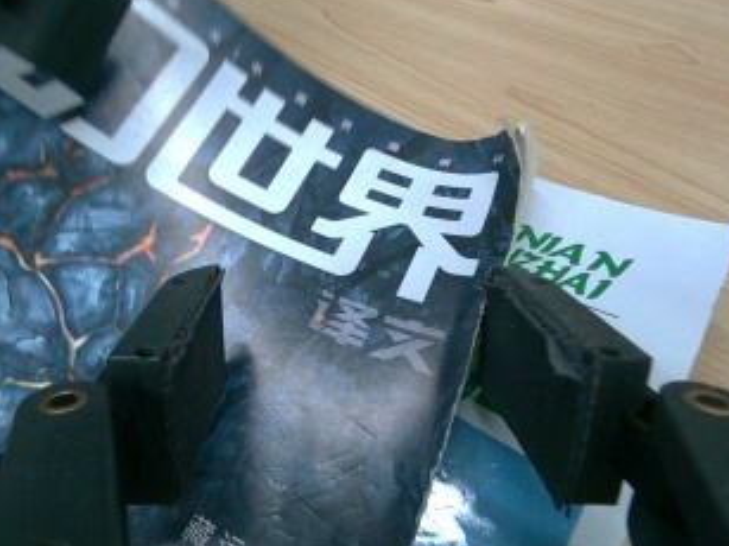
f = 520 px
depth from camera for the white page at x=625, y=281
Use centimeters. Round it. 12 centimeters
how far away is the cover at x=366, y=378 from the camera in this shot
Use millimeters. 88 millimeters
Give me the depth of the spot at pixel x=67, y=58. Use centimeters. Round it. 13 centimeters
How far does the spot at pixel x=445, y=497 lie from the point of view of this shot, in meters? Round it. 0.08 meters
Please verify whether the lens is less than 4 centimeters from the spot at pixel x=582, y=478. No
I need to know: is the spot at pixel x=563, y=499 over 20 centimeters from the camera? No
